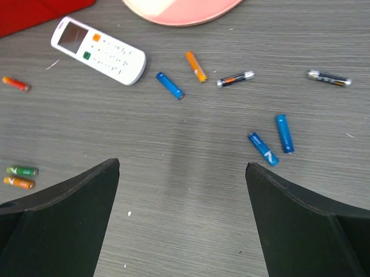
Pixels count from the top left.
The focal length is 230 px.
From the image, the width of the white remote control seen at 98,50 is estimated at 47 mm.
Relative to the camera, the white remote control seen at 98,50 sits at a depth of 286 mm.
